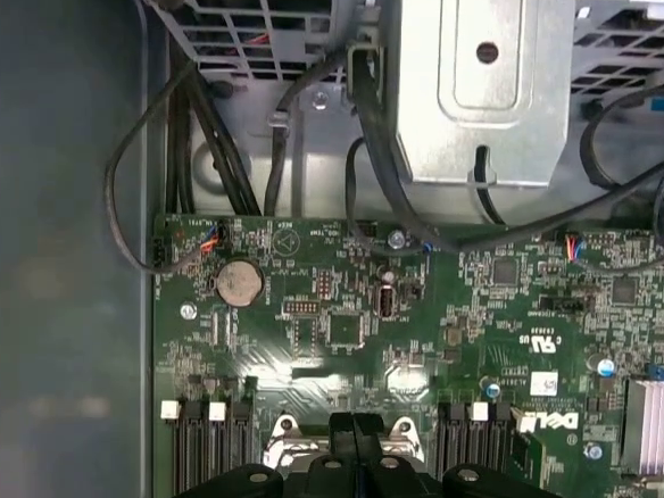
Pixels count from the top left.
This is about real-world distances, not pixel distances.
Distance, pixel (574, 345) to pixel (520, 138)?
134 mm.
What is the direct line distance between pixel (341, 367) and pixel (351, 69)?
132 mm.
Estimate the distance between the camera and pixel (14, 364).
116 mm.
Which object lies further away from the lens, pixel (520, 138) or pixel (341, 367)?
Pixel (341, 367).
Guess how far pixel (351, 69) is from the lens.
144 mm.
